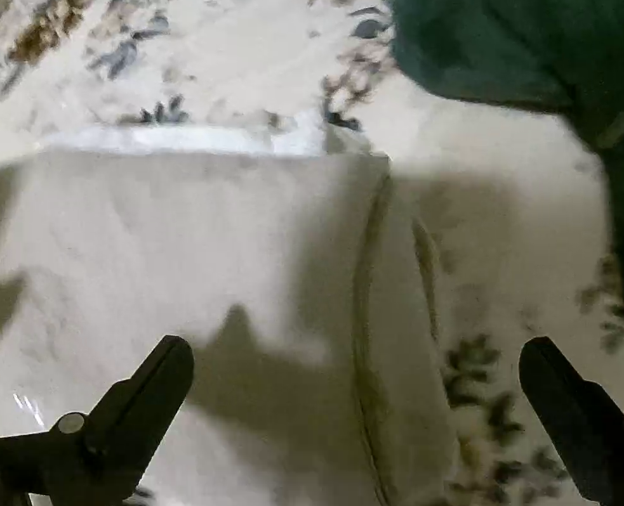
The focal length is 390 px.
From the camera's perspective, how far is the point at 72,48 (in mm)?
357

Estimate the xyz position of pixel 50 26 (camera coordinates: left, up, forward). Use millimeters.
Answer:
(376, 300, 381)

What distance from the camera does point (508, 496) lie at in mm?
257

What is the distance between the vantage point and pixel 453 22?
222 millimetres

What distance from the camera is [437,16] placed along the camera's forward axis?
0.229 metres

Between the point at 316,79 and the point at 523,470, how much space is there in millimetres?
381

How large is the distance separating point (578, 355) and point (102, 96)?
512mm

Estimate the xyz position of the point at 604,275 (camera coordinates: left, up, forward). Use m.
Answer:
(-0.266, -0.026, 0.284)

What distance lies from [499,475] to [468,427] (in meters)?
0.058

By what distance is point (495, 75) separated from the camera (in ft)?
0.790

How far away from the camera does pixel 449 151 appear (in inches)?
12.53

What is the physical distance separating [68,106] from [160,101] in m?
0.123

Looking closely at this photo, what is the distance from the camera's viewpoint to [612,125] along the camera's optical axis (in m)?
0.221

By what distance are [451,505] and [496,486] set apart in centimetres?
4.2

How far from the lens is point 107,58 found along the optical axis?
0.341 m

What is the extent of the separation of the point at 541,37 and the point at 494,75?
0.159 feet

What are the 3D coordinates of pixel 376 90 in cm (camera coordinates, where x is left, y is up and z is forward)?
(-5.1, 13.1, 29.4)

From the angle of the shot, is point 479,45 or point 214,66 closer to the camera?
point 479,45

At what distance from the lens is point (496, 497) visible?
25.8cm

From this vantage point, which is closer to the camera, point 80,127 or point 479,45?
point 479,45
